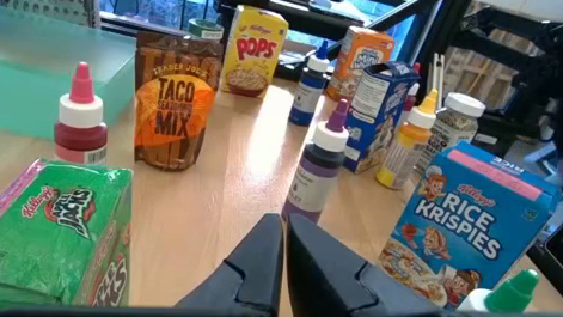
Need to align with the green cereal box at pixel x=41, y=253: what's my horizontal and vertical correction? Left 0.068 m, down 0.006 m
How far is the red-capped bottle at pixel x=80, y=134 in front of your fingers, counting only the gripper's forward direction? Around 0.150 m
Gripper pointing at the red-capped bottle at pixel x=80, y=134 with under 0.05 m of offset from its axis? No
